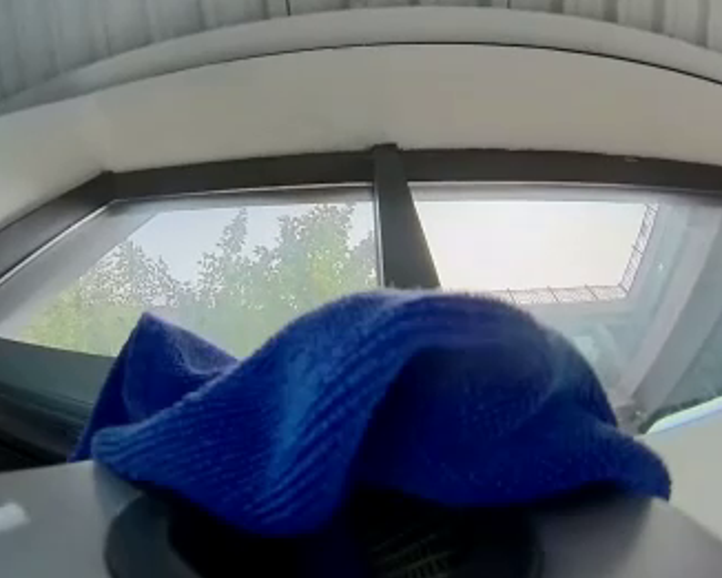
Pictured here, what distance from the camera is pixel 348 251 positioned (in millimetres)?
668

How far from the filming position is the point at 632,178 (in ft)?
2.93

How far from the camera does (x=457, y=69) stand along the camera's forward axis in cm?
79.6

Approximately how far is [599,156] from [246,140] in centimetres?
112.1

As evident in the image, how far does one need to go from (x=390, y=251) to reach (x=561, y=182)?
2.578 feet

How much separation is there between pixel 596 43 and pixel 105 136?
1.61 metres

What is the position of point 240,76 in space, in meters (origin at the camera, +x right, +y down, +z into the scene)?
(-0.333, -0.596, 0.795)

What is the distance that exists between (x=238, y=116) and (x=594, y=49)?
1.11 meters

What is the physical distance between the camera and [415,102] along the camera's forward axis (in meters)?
0.85

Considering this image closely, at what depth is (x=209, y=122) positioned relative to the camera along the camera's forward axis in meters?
0.87

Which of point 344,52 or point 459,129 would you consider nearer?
point 344,52

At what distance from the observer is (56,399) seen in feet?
0.67

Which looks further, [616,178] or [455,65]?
[616,178]

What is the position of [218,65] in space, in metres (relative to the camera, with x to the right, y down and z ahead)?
(-0.395, -0.628, 0.772)

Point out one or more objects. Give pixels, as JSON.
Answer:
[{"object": "cloth", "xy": [377, 413]}]

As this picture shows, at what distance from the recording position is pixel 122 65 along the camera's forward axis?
793 millimetres

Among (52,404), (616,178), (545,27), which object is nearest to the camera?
(52,404)

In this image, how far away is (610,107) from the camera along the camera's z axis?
0.84 m
